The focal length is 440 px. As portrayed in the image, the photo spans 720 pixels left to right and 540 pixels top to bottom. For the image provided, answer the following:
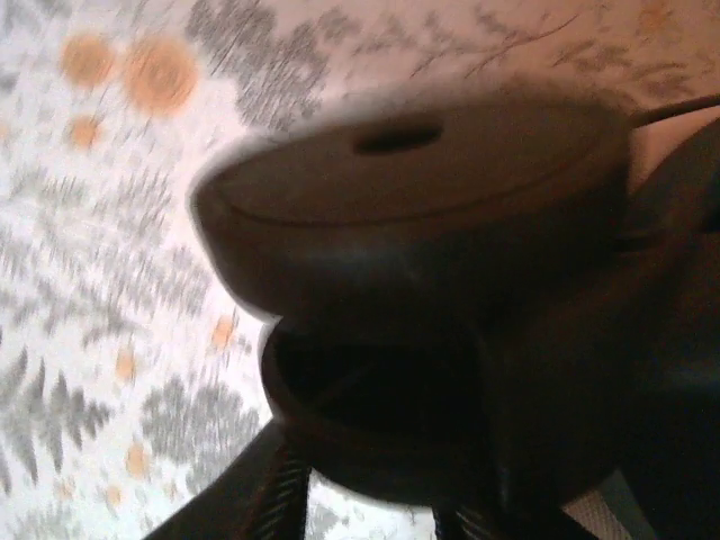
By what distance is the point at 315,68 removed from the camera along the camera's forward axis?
0.226 meters

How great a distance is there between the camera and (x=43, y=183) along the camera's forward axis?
0.802ft

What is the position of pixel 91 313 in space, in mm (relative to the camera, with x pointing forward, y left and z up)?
(250, 154, -25)

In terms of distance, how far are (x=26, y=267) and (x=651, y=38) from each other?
355mm

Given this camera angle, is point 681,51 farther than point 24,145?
No

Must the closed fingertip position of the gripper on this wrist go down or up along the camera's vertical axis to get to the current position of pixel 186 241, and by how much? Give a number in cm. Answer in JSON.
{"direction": "up", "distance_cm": 4.8}

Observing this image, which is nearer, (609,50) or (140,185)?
(609,50)

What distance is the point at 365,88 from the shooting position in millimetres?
225

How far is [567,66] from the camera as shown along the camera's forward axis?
216 millimetres

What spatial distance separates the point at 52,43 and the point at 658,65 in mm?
315

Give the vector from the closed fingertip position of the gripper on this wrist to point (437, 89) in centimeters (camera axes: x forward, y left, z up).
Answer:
(12.7, -3.7, 12.4)

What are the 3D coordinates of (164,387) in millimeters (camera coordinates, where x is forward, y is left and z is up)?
(251, 113, -68)

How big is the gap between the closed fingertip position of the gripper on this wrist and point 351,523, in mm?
191

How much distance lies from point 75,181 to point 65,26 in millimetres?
83

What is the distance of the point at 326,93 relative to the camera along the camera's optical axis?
22.7 cm

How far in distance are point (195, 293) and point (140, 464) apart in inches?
4.32

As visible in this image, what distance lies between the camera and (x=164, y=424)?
0.253 meters

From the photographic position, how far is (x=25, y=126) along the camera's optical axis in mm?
242

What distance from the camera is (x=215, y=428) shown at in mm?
251

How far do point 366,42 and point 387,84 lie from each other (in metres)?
0.024

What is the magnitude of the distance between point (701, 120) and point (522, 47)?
0.094 metres

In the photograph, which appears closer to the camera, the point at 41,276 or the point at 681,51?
the point at 681,51

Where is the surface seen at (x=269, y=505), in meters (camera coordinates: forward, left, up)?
(0.061, 0.013, -0.033)

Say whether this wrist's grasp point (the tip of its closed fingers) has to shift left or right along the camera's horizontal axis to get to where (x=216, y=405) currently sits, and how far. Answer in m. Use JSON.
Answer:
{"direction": "left", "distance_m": 0.084}

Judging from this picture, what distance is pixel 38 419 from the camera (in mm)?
260
